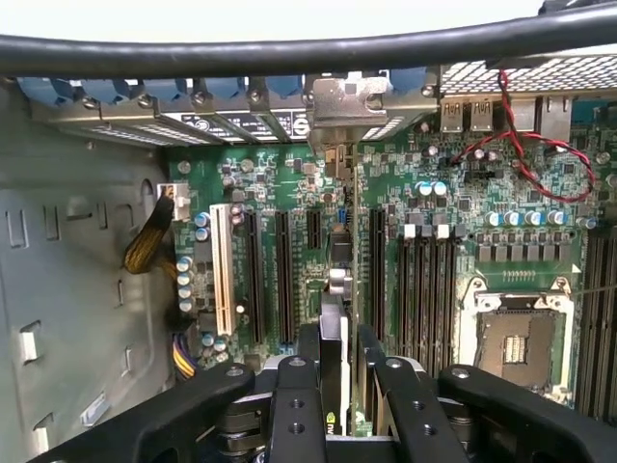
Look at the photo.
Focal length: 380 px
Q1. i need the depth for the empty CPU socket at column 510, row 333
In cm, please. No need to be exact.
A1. 26 cm.

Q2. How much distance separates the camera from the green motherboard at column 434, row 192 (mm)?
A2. 245 mm.

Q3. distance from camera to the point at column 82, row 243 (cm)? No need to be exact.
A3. 17 cm.

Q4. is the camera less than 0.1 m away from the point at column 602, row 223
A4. No.

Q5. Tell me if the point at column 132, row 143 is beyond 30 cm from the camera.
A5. No.

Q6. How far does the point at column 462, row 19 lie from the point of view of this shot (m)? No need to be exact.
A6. 0.09 m.

